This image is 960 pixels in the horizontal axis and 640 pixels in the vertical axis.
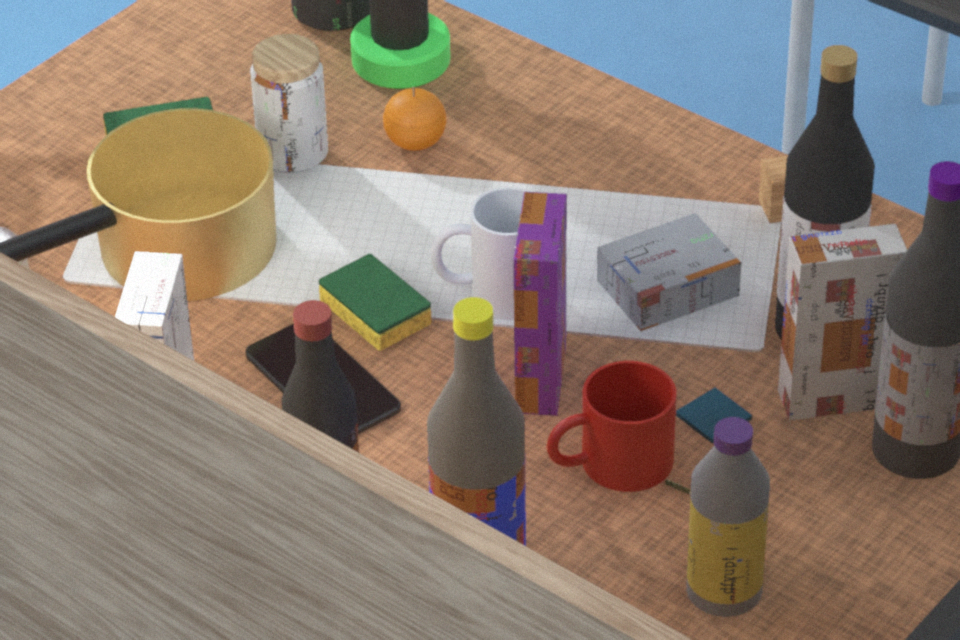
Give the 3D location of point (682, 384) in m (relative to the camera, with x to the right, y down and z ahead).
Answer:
(0.179, 0.057, 2.466)

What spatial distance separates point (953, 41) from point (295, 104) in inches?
66.40

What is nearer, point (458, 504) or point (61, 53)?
point (458, 504)

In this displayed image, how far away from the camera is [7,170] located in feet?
8.90

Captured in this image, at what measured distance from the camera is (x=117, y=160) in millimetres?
2615

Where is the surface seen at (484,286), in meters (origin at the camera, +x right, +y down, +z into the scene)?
(0.004, -0.030, 2.515)

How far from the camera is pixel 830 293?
233.7 cm

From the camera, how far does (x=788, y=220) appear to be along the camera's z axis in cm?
241.9

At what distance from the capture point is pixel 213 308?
8.378 feet

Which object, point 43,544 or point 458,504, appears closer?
point 43,544

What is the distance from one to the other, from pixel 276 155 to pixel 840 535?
69.8 centimetres

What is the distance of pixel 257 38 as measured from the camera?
2873mm

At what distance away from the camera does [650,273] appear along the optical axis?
2512 millimetres

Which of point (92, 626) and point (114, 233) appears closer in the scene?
point (92, 626)

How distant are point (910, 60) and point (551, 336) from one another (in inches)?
70.74

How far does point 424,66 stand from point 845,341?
0.61 meters

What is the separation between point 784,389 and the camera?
2430 mm

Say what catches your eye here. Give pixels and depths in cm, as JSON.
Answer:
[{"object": "jar", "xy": [290, 101], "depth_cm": 263.5}, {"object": "tile", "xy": [710, 412], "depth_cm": 243.0}]
